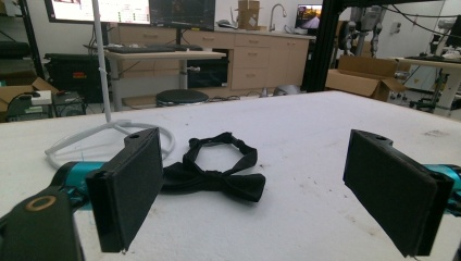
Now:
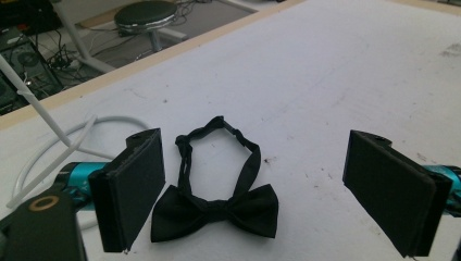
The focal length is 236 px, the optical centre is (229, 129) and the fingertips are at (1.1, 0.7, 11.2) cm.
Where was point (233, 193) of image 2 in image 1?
[229, 171]
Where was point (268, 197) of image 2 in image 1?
[257, 176]
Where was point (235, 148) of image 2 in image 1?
[236, 155]
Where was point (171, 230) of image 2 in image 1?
[172, 183]
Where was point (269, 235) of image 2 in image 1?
[253, 198]
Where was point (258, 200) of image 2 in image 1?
[248, 176]
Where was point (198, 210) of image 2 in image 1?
[198, 173]
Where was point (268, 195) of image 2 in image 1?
[258, 175]
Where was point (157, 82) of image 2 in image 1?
[183, 114]
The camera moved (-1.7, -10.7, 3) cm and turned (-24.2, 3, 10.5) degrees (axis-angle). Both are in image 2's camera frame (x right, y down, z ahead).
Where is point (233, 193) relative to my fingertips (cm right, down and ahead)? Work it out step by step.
Same point in image 1: (229, 171)
Lens distortion: small
Without the rotation = (229, 171) rotated by (24.2, -3, -10.5) degrees = (215, 71)
Disparity in y = 71 - 193 = -122 px
Pixels from centre = 71 - 129 = -58 px
Depth = (focal length * move down - pixels from centre * move ahead) / disparity = (236 * (-10.7) - (-58) * 3) / (-122) = (-2525.2 - (-174)) / (-122) = -2351.2 / (-122) = 19.3 cm
Right of the camera = (x - centre x) * depth / focal length = (233 - 229) * 19.3 / 236 = 0.3 cm
Down from the camera = (y - centre y) * depth / focal length = (193 - 129) * 19.3 / 236 = 5.2 cm
From the fingertips = (right, down, depth) - fingertips = (0.3, 5.2, 19.3) - (1.1, 0.7, 11.2) = (-0.8, 4.5, 8.1) cm
Between the fingers? no
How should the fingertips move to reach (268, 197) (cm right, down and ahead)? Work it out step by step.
Same point in image 1: (257, 176)
Lens distortion: small
Without the rotation = (257, 176) rotated by (24.2, -3, -10.5) degrees = (243, 70)
Disparity in y = 70 - 197 = -127 px
Pixels from centre = 70 - 129 = -59 px
Depth = (focal length * move down - pixels from centre * move ahead) / disparity = (236 * (-10.7) - (-59) * 3) / (-127) = (-2525.2 - (-177)) / (-127) = -2348.2 / (-127) = 18.5 cm
Right of the camera = (x - centre x) * depth / focal length = (268 - 229) * 18.5 / 236 = 3.1 cm
Down from the camera = (y - centre y) * depth / focal length = (197 - 129) * 18.5 / 236 = 5.3 cm
From the fingertips = (right, down, depth) - fingertips = (3.1, 5.3, 18.5) - (1.1, 0.7, 11.2) = (2.0, 4.6, 7.3) cm
Between the fingers? no
